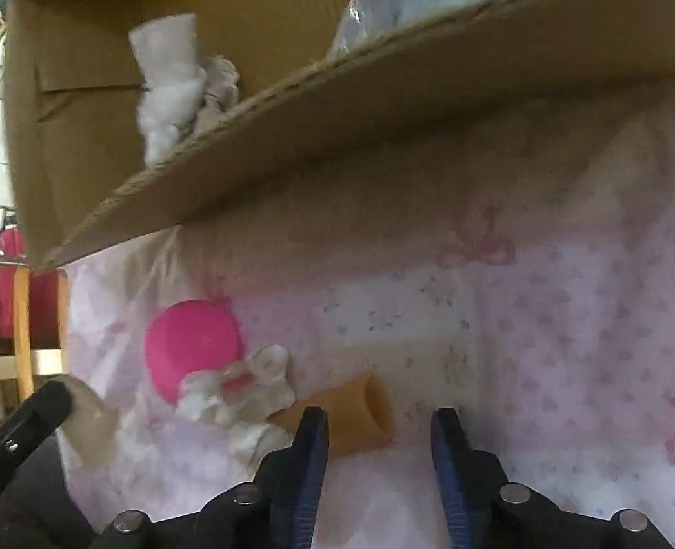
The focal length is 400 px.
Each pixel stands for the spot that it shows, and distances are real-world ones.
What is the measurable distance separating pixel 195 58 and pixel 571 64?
0.162 metres

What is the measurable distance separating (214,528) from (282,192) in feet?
0.425

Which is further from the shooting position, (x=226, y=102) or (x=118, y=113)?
(x=118, y=113)

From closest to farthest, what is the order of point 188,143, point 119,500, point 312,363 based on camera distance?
1. point 188,143
2. point 312,363
3. point 119,500

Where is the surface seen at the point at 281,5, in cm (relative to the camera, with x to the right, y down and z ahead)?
(-2.9, -12.6, 15.3)

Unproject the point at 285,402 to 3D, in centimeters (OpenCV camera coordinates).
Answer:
(-2.1, 5.0, 15.0)

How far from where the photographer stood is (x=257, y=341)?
167 mm

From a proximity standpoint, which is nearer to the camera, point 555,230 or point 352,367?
point 555,230

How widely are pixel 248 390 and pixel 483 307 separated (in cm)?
9.5

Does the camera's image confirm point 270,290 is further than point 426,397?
Yes

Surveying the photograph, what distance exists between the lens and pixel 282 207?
6.39 inches

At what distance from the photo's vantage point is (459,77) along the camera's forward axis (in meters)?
0.067

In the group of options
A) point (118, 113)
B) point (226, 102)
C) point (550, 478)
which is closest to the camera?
point (550, 478)

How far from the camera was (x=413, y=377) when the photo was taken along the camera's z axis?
0.123 m

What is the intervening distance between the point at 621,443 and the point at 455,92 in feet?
0.327

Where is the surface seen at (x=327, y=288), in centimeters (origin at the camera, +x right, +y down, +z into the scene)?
(-0.4, 0.5, 14.6)

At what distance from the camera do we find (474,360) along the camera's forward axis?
111mm

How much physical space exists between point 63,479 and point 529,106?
0.385m

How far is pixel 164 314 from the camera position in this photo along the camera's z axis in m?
0.163

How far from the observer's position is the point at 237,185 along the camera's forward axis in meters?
0.146

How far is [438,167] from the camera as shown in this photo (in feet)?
0.403

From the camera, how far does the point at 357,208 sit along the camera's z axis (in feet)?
0.460

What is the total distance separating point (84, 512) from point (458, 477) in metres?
0.316
